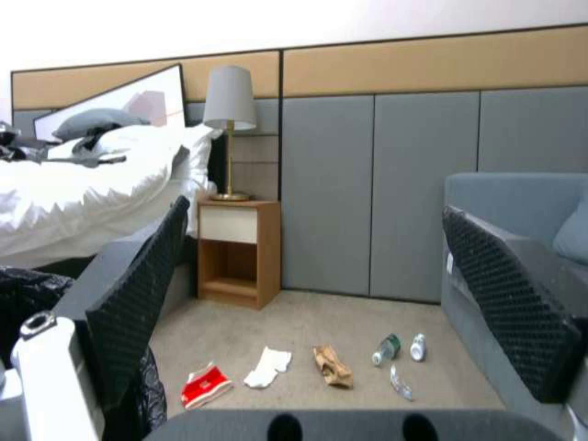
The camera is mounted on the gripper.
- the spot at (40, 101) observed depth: 85.4 inches
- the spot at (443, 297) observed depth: 62.5 inches
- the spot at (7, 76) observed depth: 87.9 inches
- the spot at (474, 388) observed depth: 39.4 inches
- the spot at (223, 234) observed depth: 64.1 inches
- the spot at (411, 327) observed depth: 56.6 inches
